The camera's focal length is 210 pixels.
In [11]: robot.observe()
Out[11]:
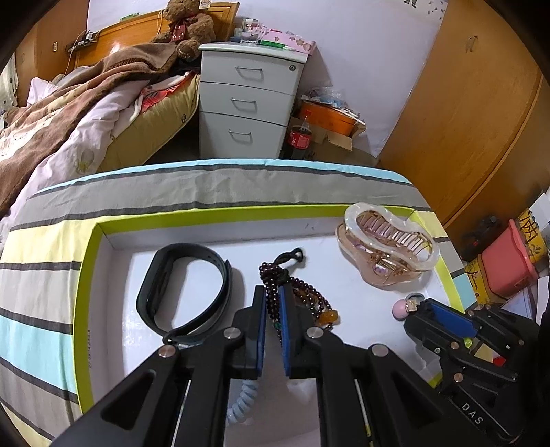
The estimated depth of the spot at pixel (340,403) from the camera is 4.4 centimetres.
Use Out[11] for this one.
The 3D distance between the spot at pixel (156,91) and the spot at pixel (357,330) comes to 86.4 centimetres.
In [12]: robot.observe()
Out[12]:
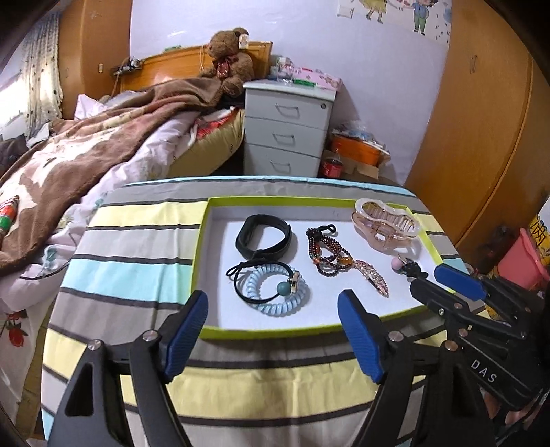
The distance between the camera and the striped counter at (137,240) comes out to 21.9 centimetres.
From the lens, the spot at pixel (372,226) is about 23.1 centimetres away.
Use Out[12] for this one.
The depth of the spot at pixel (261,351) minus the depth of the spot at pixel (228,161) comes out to -92.6 centimetres.
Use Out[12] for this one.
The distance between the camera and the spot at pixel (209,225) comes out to 22.9 centimetres.
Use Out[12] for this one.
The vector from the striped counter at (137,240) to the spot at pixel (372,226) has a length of 28.2 centimetres.
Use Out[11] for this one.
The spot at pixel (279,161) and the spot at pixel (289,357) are 20.1 centimetres apart.
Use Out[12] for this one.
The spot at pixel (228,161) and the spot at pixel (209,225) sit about 95.6 centimetres from each other.
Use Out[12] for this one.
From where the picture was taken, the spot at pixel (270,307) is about 17.5 centimetres away.
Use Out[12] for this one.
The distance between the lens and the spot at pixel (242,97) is 86.5 centimetres.
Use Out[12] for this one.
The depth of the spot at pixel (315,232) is 23.2 centimetres.
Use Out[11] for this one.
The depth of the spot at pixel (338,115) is 88.7 centimetres.
